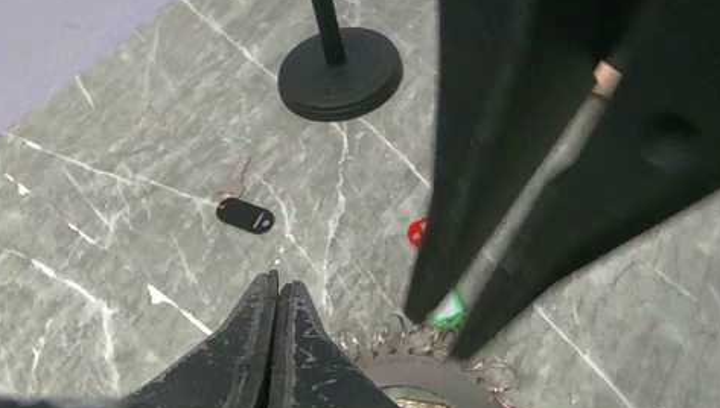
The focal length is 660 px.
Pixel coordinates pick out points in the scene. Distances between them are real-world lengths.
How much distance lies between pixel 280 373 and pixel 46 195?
53.5 centimetres

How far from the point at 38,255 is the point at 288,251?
21.1 centimetres

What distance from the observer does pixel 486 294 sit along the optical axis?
14.2cm

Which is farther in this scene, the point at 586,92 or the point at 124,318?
the point at 124,318

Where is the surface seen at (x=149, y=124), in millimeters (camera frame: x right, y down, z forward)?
(-193, -73, 592)

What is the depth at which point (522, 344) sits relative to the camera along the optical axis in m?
0.406

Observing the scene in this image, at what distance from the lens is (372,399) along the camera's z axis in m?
0.082

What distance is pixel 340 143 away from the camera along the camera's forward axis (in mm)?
538

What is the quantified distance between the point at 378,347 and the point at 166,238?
0.637 feet

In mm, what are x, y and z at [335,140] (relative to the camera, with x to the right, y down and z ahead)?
(-21, -52, 541)

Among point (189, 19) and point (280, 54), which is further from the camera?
point (189, 19)

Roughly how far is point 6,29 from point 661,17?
0.638 metres

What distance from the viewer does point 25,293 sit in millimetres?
491

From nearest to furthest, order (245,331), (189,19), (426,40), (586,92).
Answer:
(245,331), (586,92), (426,40), (189,19)

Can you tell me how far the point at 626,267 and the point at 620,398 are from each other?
88mm

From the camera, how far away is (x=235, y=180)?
1.738ft

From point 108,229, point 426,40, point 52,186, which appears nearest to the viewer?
point 108,229

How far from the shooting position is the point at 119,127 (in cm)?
59.7

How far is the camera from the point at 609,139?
0.109 m

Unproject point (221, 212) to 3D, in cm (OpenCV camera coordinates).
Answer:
(-10.8, 0.7, 50.4)

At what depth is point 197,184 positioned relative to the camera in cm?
53.4

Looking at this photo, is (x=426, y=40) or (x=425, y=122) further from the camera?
(x=426, y=40)

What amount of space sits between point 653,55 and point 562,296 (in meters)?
0.346
